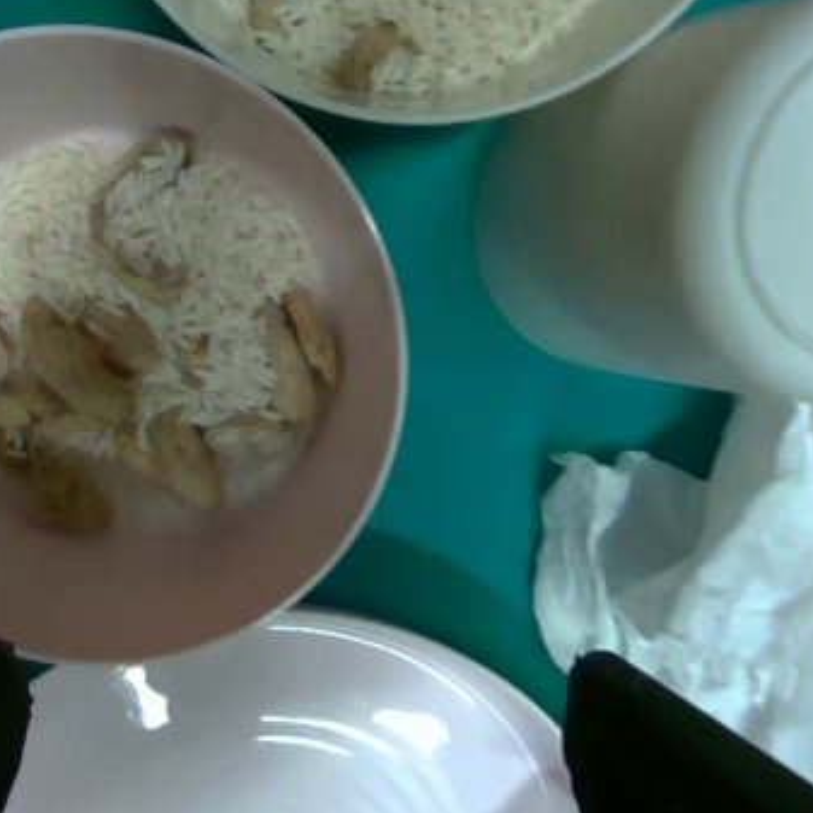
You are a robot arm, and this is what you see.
(1) After the wrist spins the camera 360 degrees about its viewing axis, where does the white napkin at <712, 580> appear, left or right?
Solution: right
(2) Between saying the white napkin at <712, 580> is on the photo's right and saying it is on the photo's left, which is accurate, the second or the first?
Solution: the first
